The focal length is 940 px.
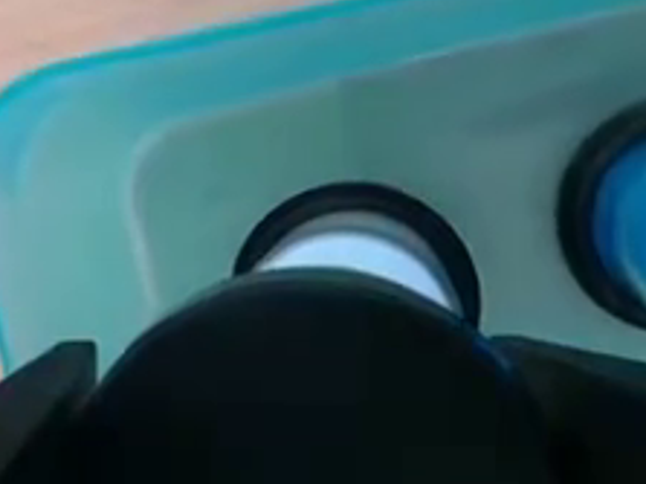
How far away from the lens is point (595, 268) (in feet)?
0.619

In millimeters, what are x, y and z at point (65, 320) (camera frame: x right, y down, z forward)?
(-57, 17, 203)

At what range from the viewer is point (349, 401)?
0.277 ft

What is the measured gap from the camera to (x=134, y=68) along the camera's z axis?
0.194 meters

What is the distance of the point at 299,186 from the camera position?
0.650ft

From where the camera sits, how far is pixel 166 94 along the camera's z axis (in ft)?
0.639

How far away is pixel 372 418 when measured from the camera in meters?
0.085

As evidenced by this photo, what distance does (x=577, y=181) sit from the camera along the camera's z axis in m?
0.191

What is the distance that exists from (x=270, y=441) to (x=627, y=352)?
13.3 centimetres

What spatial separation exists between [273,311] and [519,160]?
4.81 inches

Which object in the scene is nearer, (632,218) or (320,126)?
(632,218)

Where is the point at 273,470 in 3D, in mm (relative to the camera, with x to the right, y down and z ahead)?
(-5, 21, 85)

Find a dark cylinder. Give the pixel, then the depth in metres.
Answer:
(323,465), 0.085 metres

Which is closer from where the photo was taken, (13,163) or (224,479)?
(224,479)

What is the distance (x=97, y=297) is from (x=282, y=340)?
126mm

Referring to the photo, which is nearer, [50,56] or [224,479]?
[224,479]

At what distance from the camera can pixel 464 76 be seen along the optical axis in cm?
19.4

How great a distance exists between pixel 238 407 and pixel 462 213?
0.395ft
